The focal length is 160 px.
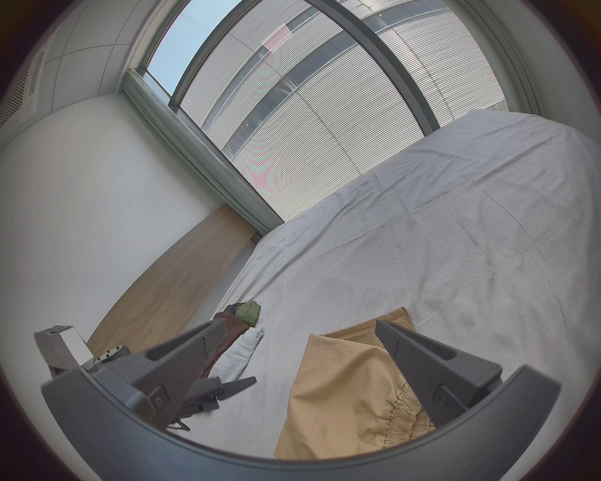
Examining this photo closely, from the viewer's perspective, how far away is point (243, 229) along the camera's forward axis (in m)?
1.413

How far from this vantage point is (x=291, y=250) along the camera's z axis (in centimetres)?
80.3

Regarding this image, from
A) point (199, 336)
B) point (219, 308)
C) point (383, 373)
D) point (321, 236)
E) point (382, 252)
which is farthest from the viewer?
point (219, 308)

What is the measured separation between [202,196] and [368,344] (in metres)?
1.590

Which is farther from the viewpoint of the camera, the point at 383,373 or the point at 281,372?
the point at 281,372

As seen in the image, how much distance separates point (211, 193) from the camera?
4.450 feet

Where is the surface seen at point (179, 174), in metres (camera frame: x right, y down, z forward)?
(-1.095, -0.603, 1.200)

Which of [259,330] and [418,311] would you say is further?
[259,330]

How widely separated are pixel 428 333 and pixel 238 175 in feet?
5.029

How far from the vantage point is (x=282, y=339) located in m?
0.394

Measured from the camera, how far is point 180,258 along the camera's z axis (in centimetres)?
92.3

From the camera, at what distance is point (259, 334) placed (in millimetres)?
460

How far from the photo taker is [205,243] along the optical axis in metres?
1.107

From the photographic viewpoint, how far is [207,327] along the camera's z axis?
2.88 inches

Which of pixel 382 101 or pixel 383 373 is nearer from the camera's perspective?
pixel 383 373

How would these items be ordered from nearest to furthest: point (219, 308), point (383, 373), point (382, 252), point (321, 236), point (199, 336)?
point (199, 336)
point (383, 373)
point (382, 252)
point (321, 236)
point (219, 308)

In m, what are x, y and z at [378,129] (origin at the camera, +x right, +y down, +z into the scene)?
(0.521, -0.744, 0.882)

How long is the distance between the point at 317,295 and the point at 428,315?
0.934ft

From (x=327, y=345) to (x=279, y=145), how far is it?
4.174 feet

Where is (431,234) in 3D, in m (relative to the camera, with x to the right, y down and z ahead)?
(0.299, -0.016, 0.307)

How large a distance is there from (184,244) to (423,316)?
1.277 metres

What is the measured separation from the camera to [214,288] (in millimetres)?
1007

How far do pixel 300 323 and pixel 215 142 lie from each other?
5.217ft
